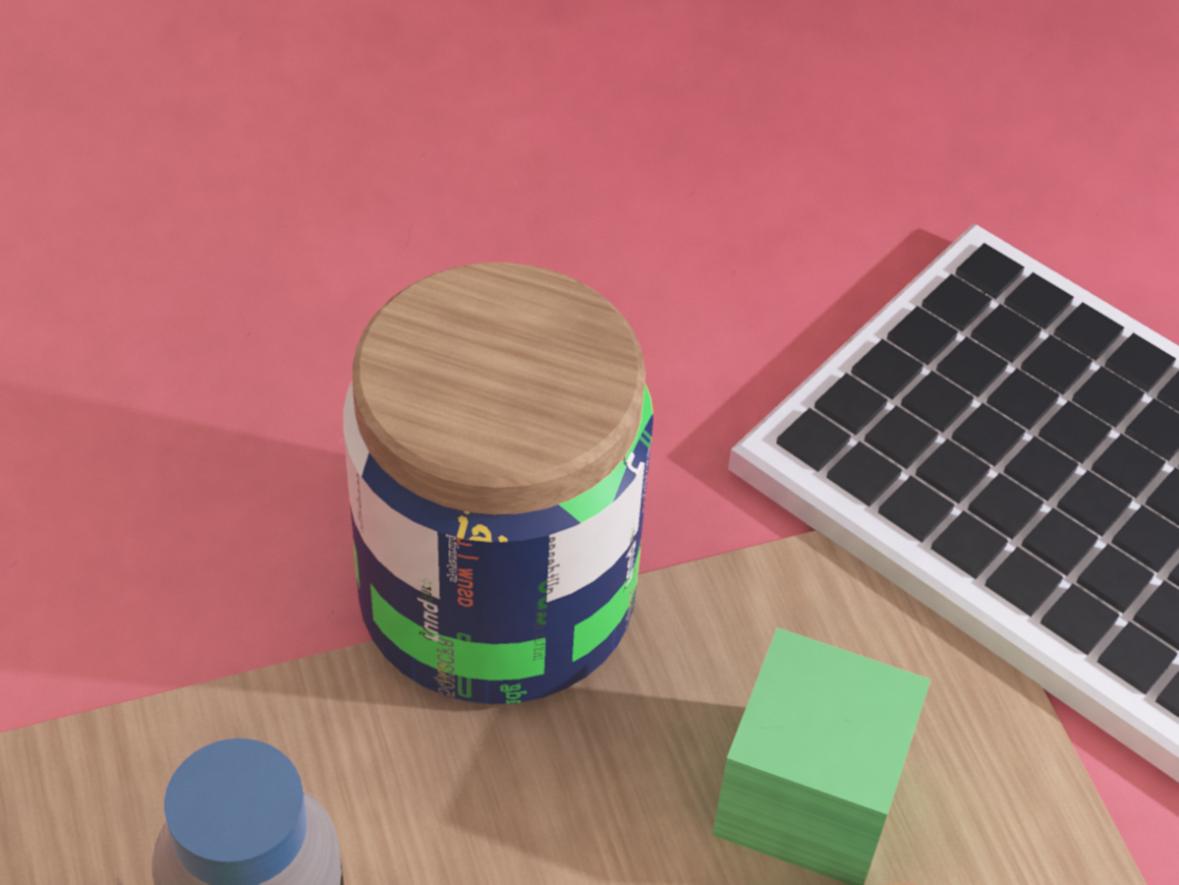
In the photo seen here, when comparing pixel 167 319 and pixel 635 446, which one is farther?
pixel 167 319

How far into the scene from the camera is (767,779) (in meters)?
0.51

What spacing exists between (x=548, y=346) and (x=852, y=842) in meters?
0.15

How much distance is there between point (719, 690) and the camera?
0.57m

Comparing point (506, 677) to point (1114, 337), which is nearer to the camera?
point (506, 677)

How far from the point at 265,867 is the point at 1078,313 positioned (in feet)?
1.09

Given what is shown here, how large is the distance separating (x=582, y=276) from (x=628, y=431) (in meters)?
0.18

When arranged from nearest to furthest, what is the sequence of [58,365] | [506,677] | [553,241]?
[506,677]
[58,365]
[553,241]

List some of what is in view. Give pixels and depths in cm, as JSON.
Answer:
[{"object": "block", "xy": [818, 757], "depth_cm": 50.7}]

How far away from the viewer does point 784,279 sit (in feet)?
2.19

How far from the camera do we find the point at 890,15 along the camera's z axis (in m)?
0.75

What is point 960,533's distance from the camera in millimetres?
586

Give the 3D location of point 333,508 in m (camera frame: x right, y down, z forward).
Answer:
(-0.077, 0.020, 0.603)

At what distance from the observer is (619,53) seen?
734 mm

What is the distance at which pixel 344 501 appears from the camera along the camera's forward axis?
60.5 centimetres

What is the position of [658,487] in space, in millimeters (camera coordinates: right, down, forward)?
(21, 14, 613)

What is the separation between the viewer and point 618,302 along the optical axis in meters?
0.66

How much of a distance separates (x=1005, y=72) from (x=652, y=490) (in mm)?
236
